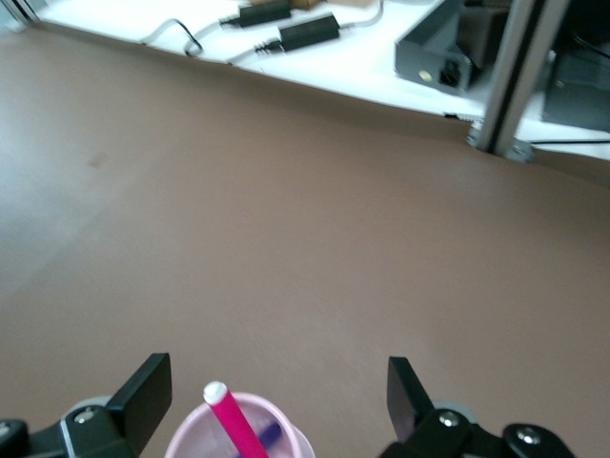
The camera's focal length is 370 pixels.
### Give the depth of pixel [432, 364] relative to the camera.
Approximately 333 mm.

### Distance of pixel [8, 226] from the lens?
Depth: 527 mm.

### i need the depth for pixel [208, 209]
It's roughly 485 mm from the lens.

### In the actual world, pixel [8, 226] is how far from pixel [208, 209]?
About 305 mm, straight-line.

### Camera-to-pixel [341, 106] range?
563 mm from the camera.

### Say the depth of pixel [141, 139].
It's roughly 596 mm from the lens.

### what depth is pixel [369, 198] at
Pixel [369, 198] sits about 452 mm away.

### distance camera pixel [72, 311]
Around 426 mm.

